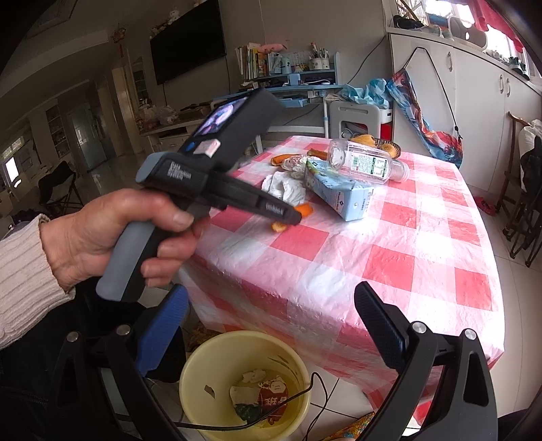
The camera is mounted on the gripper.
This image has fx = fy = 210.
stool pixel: (356,115)
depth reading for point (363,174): 28.9 cm.
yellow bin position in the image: (203,360)
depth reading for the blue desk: 92.8 cm.
